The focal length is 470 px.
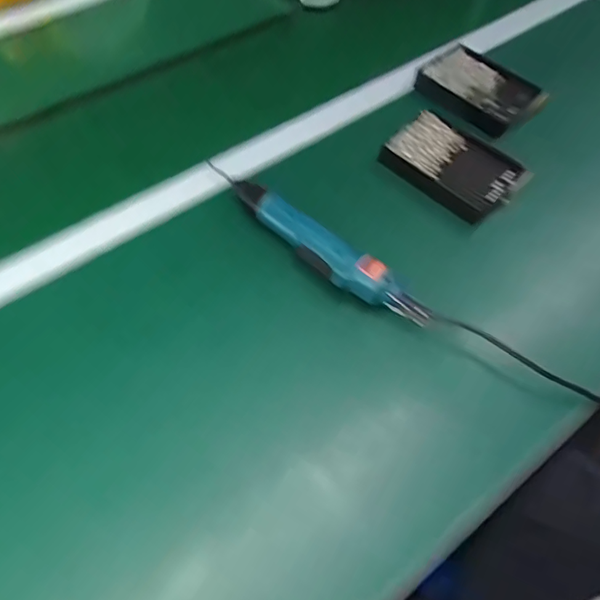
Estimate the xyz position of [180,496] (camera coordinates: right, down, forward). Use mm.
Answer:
(-132, 216, 520)

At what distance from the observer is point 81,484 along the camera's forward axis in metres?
0.51

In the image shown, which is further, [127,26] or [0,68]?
[127,26]

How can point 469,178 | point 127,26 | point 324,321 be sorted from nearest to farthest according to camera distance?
1. point 324,321
2. point 469,178
3. point 127,26

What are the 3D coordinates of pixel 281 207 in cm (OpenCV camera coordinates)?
(-1.8, -9.0, 46.3)

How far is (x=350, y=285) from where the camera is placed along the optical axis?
426mm

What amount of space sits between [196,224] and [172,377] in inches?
6.92

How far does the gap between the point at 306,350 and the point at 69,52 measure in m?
0.76

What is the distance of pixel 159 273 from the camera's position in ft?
1.64

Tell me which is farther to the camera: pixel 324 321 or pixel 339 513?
pixel 339 513

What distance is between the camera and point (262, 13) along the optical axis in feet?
2.75

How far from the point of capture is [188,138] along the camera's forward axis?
116.5cm

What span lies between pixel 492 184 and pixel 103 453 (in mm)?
513

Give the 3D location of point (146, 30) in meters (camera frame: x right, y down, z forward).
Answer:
(-0.340, -0.599, 1.051)

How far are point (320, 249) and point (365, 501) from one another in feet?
0.88

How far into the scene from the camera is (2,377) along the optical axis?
0.50 metres

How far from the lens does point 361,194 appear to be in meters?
0.60

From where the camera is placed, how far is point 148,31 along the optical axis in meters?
1.05

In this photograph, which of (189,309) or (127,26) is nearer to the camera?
(189,309)

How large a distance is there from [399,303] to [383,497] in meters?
0.21

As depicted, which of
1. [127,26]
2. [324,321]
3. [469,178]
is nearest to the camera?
[324,321]

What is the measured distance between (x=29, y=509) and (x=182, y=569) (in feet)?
0.56

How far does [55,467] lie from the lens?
0.51 m
